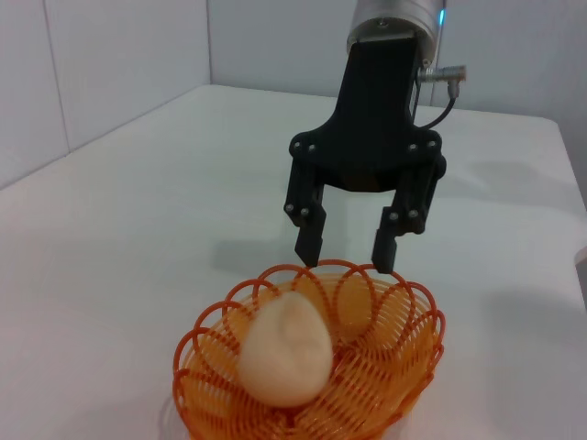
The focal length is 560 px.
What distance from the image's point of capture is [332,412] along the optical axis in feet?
1.073

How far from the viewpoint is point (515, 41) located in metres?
0.818

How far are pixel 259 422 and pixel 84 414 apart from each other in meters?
0.104

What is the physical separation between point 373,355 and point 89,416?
0.586ft

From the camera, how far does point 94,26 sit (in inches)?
26.83

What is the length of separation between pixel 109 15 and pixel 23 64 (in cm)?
15.7

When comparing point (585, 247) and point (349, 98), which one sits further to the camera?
point (585, 247)

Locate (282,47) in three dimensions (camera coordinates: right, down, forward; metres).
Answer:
(-0.007, -0.289, 0.923)

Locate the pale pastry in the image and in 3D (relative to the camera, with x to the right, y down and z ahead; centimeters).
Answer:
(285, 346), at (-0.1, 7.0, 31.2)

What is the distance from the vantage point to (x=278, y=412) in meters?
0.324

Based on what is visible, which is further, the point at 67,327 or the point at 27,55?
the point at 27,55

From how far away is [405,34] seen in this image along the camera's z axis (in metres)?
0.361

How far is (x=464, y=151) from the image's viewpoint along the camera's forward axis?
730 mm

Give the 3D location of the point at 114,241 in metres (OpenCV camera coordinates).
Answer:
(-0.156, 0.017, 0.506)

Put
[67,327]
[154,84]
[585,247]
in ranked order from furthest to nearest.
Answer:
[154,84], [585,247], [67,327]

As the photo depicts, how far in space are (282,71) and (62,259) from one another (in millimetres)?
576

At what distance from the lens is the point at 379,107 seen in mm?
340

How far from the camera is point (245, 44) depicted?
94.0cm
